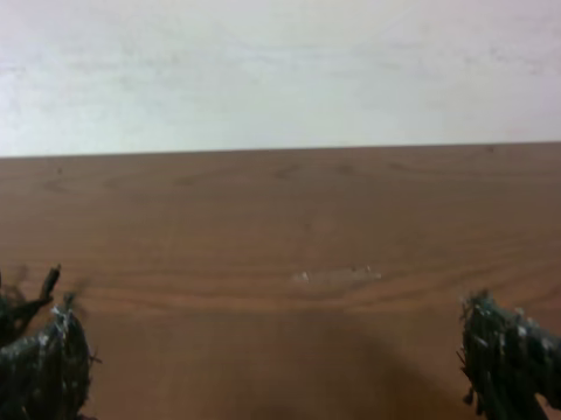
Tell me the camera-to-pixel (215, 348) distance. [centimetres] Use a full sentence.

Measured from the camera, pixel (215, 348) is 29.3 cm away.

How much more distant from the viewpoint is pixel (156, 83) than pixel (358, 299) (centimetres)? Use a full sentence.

Seen from the camera, pixel (156, 83) lies further off than pixel (358, 299) by about 21.2 cm.

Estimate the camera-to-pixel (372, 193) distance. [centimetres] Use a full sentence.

The estimated depth of pixel (372, 193) from the camera is 49.0 cm.

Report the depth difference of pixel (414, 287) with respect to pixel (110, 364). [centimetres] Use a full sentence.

With pixel (110, 364) set to zero depth, pixel (414, 287) sits at 6.5 cm.

